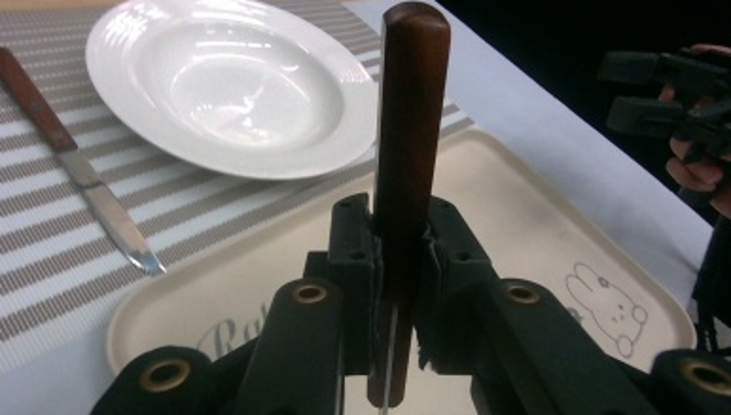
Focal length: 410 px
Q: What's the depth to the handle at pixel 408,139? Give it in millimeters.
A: 80
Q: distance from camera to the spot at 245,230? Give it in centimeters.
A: 26.2
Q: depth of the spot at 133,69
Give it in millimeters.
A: 277
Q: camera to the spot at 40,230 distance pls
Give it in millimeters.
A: 214
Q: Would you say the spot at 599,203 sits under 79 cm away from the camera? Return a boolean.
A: True
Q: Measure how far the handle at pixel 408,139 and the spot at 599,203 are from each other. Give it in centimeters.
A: 44.0
